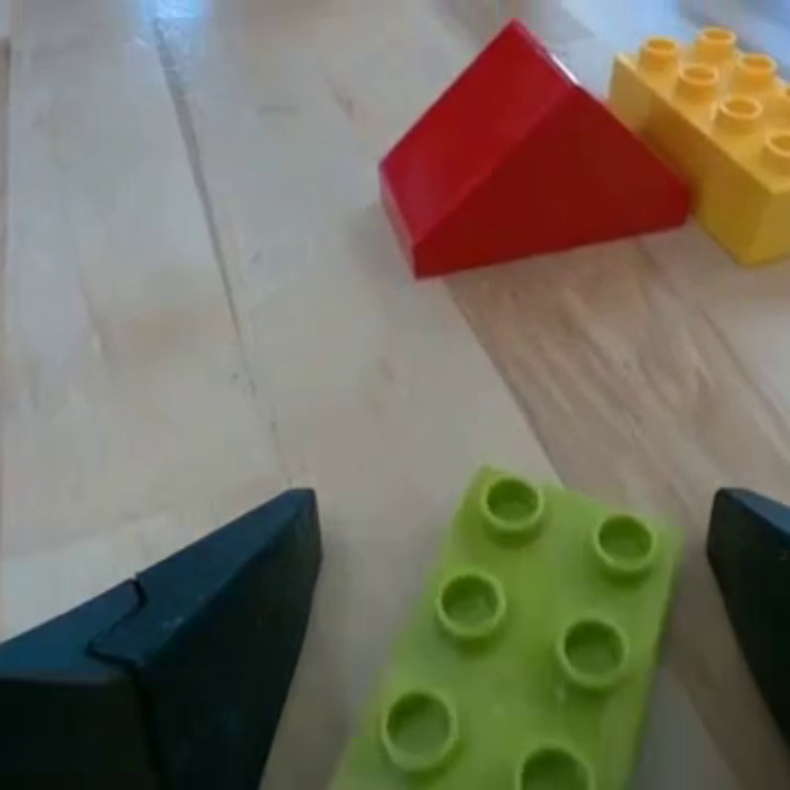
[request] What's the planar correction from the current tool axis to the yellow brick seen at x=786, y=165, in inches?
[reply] 2.1 inches right / 2.0 inches up
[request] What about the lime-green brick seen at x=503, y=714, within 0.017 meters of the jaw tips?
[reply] nope
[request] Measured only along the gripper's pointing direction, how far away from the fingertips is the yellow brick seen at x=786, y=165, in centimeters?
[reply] about 5.0 centimeters
